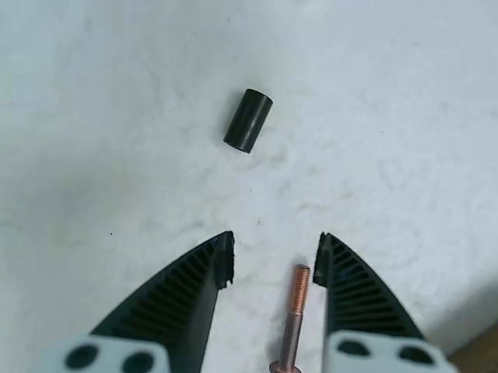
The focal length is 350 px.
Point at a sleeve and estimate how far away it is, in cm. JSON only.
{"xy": [249, 120], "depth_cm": 19.9}
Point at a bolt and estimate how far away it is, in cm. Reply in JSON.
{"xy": [292, 327], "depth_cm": 21.8}
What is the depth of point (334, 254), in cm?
11.7
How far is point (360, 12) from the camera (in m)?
0.22
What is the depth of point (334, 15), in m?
0.21
